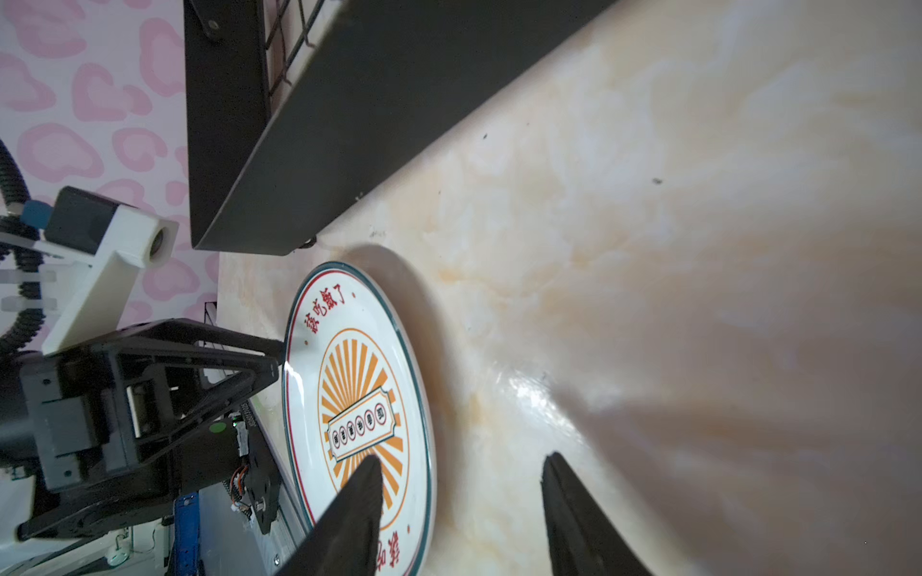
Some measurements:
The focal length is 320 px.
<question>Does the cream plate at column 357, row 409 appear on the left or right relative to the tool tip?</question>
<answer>Easy: left.</answer>
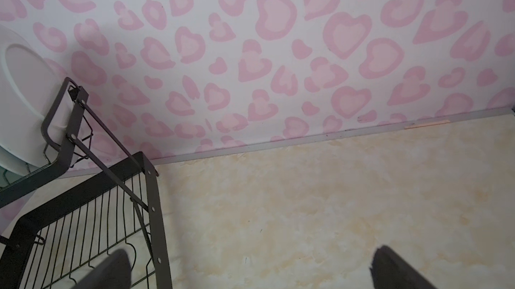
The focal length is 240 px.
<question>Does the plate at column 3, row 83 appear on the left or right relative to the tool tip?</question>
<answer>Easy: left.</answer>
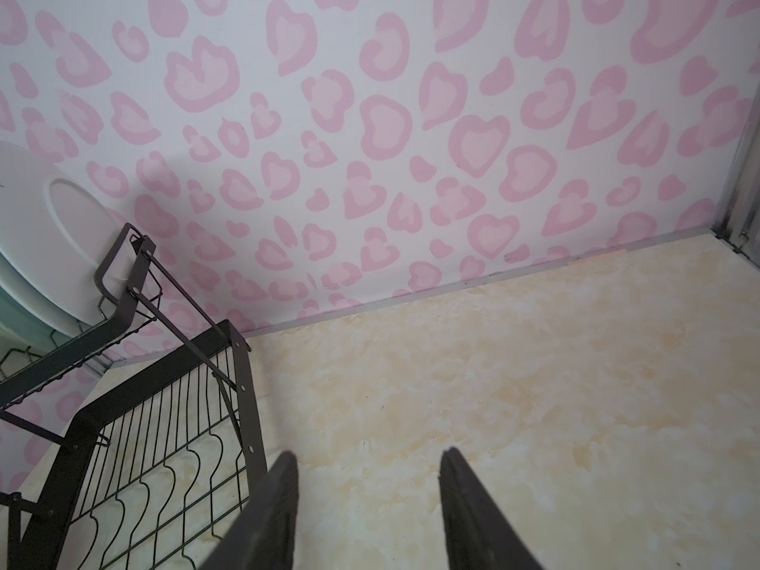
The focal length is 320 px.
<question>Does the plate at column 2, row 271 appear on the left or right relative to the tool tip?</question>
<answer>Easy: left.</answer>
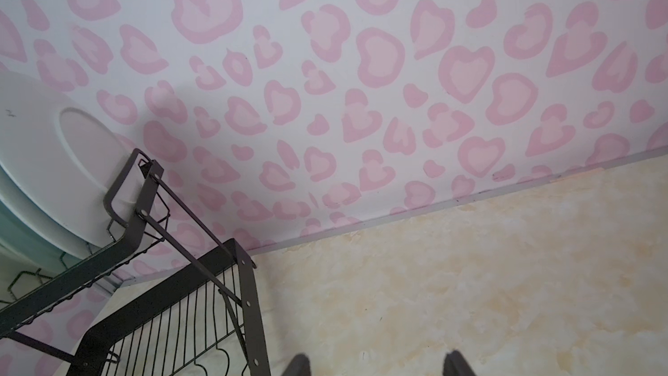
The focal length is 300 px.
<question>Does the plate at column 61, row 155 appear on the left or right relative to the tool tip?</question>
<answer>Easy: left.</answer>
